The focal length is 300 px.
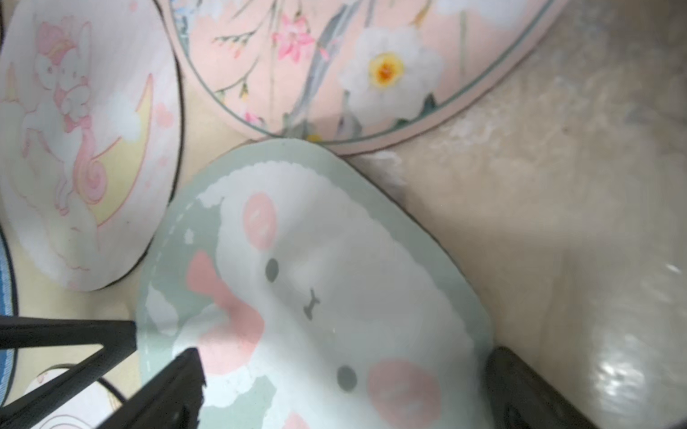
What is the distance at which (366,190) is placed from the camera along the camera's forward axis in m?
0.110

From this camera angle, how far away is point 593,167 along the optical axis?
8.6cm

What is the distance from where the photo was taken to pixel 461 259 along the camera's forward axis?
0.102 meters

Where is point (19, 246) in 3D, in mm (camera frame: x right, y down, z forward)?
(-225, 20, 214)

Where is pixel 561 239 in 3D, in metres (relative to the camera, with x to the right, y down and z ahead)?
(0.065, 0.007, 0.091)

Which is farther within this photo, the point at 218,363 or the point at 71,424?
the point at 71,424

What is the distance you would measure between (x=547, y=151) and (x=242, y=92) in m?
0.118

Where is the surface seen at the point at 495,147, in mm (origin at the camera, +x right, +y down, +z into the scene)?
(48, -20, 95)

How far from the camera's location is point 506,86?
0.093 meters

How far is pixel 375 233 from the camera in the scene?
0.110 m

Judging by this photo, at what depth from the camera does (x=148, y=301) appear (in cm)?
16.5

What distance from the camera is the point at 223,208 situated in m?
0.139

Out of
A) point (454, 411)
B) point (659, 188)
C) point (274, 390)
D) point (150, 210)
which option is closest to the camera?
point (659, 188)

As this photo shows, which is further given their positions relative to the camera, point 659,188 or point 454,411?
point 454,411

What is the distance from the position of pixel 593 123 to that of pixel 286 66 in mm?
107

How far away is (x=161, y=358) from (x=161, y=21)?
6.31 inches

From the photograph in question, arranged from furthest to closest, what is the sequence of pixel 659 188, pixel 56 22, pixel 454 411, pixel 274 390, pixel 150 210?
1. pixel 56 22
2. pixel 150 210
3. pixel 274 390
4. pixel 454 411
5. pixel 659 188

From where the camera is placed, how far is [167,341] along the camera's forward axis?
161mm

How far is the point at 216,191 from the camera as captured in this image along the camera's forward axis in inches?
5.52

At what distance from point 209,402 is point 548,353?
0.146m

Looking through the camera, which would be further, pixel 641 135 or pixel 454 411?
pixel 454 411

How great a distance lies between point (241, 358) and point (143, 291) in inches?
2.71

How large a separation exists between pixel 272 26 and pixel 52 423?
0.270 m
